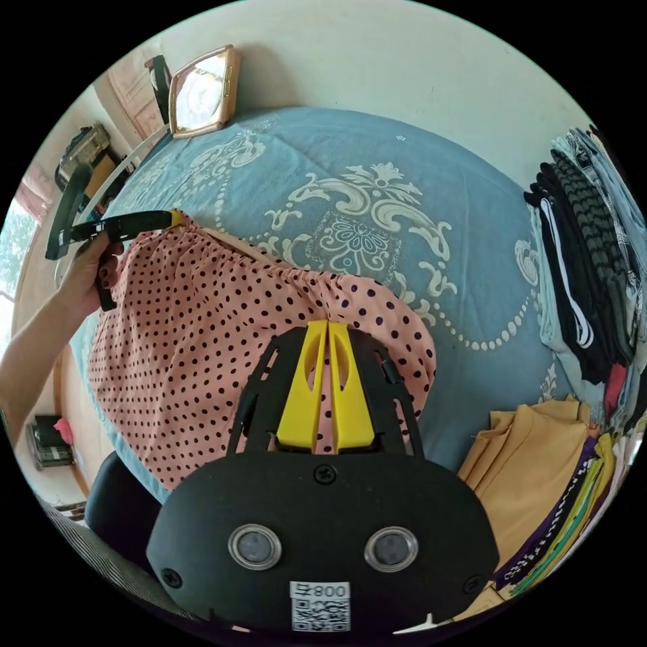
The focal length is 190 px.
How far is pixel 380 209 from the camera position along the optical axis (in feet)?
0.849

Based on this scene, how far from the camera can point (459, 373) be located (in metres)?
0.205

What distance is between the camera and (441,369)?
0.682 ft

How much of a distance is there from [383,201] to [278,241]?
0.182 metres

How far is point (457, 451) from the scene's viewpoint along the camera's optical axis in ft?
0.599

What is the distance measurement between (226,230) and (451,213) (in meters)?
0.391

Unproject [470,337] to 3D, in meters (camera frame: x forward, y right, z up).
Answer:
(0.213, 0.194, -0.012)

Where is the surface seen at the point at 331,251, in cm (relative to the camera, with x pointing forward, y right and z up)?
(25.1, 0.6, 10.7)

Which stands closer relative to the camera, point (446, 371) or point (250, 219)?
point (446, 371)

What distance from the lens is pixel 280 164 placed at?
29.6 centimetres

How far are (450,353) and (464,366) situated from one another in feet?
0.095

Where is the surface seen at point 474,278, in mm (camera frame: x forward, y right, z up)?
(228, 224, 76)

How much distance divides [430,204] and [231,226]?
1.139ft

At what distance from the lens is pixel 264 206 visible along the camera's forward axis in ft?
0.910

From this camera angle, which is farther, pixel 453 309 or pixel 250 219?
pixel 250 219

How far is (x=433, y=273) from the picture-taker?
0.767ft

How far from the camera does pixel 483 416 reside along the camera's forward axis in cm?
18.8

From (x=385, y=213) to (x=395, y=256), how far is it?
3.21 inches

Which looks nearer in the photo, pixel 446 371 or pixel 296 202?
pixel 446 371

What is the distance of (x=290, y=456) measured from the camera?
49 mm

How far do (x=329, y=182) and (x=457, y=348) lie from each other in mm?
333
